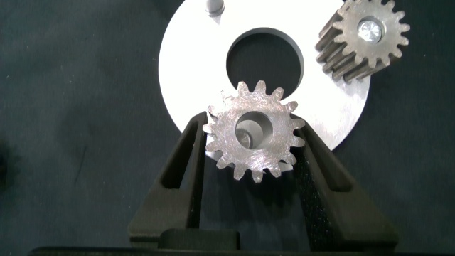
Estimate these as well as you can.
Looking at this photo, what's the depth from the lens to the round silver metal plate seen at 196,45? Roughly 5.9 inches from the viewpoint.
